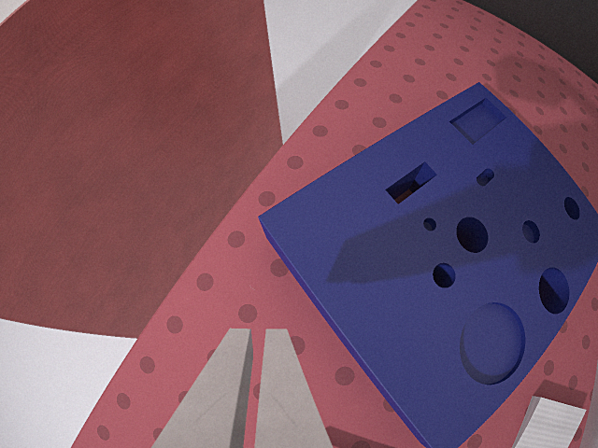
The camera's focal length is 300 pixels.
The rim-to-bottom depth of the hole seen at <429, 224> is 0.6 cm.
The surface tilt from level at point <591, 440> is 90°.
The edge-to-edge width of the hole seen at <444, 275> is 1.3 cm.
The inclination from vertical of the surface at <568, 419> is 80°.
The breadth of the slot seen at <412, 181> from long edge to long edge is 1.0 cm.
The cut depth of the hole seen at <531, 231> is 0.6 cm.
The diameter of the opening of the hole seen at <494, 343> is 4.2 cm.
